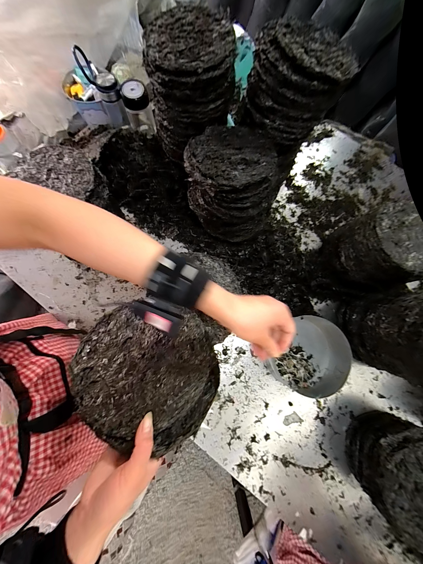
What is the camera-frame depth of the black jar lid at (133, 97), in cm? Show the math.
Opposite edges: (135, 79), (135, 111)
Real size across the line of sight ~ 9.4 cm
Size in the image = 111 - 79 = 32 px
Focal length ~ 190 px
Distance from the camera = focal length * real size / size in the image = 190 * 9.4 / 32 = 55.8 cm
